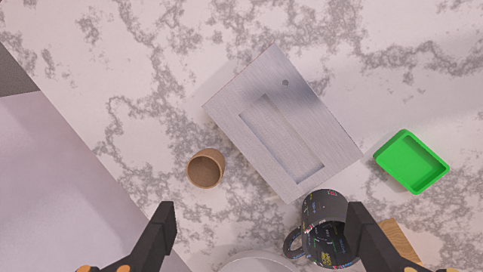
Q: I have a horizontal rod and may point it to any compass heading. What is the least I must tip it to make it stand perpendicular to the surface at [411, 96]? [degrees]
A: around 90°
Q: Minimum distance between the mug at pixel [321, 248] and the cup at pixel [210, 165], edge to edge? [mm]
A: around 113 mm
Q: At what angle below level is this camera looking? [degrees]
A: around 70°
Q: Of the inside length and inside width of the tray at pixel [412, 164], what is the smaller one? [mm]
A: around 45 mm
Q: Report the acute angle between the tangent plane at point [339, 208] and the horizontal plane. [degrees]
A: around 88°
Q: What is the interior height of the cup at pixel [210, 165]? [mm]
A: around 40 mm
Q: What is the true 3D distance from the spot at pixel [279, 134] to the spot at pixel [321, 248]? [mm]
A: around 156 mm
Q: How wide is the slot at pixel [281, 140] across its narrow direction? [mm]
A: around 41 mm
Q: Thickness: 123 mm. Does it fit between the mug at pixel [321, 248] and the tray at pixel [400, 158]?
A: no
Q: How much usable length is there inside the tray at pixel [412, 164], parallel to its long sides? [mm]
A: around 65 mm
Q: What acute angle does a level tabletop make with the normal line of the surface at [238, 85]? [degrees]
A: around 90°
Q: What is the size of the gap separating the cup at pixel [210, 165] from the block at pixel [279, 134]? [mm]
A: around 27 mm
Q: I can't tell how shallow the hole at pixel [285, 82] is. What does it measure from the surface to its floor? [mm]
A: around 5 mm
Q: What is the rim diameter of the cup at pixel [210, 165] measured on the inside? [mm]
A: around 43 mm
